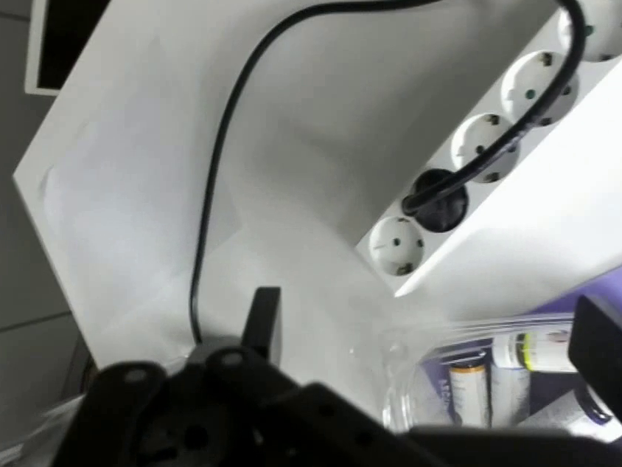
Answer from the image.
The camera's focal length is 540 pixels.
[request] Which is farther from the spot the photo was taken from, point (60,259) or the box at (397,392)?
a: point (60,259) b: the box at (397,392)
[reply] a: point (60,259)
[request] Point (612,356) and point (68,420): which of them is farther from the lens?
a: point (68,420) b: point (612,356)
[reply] a: point (68,420)
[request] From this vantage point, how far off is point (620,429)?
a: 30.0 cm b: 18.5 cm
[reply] a: 30.0 cm
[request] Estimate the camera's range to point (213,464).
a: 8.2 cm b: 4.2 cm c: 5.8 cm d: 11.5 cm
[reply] d: 11.5 cm
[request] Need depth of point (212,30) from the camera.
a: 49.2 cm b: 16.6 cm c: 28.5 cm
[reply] a: 49.2 cm
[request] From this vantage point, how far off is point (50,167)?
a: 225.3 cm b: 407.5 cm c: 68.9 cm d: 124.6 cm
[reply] c: 68.9 cm
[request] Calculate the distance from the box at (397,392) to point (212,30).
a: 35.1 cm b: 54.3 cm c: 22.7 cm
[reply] a: 35.1 cm
